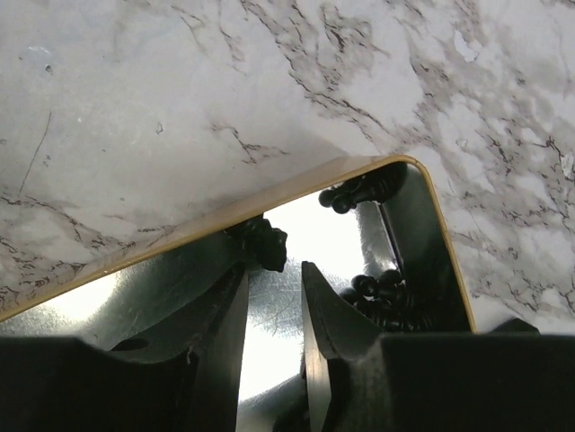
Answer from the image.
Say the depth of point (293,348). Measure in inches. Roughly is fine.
It's roughly 7 in from the lens.
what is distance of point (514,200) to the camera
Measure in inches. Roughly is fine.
Somewhere near 8 in.
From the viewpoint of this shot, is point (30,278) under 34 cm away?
yes
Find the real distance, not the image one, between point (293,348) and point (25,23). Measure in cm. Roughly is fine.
It comes to 17 cm.
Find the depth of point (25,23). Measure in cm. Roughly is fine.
14 cm or so.
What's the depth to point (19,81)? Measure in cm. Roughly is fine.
I'd say 14 cm.
